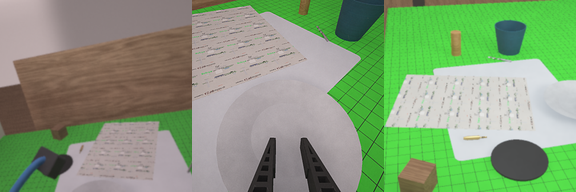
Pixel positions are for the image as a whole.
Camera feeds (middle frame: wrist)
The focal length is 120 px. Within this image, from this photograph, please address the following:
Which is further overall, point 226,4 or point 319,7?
point 319,7

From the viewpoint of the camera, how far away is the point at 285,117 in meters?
0.163

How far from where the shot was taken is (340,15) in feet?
0.929

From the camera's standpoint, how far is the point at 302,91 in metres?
0.182

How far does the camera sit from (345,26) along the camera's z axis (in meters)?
0.283

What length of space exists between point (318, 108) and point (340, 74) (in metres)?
0.097

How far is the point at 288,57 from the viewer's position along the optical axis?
24.4cm

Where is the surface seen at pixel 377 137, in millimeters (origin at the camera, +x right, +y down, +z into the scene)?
(114, 53, 170)

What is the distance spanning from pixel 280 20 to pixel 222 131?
0.326 meters

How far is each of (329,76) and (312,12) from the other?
27.1 cm

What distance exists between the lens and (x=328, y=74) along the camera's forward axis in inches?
8.99

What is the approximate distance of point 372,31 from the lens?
34.9 cm

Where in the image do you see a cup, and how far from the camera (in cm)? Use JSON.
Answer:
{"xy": [359, 17], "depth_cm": 25.9}

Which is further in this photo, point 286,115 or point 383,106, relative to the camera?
point 383,106

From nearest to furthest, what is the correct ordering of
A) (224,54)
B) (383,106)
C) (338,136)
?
(338,136), (383,106), (224,54)

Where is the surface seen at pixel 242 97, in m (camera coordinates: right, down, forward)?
(-0.062, 0.002, 0.159)

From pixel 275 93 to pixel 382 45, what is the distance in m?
0.293

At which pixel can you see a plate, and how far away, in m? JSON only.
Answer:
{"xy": [288, 123], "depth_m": 0.159}

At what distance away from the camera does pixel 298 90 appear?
182 millimetres
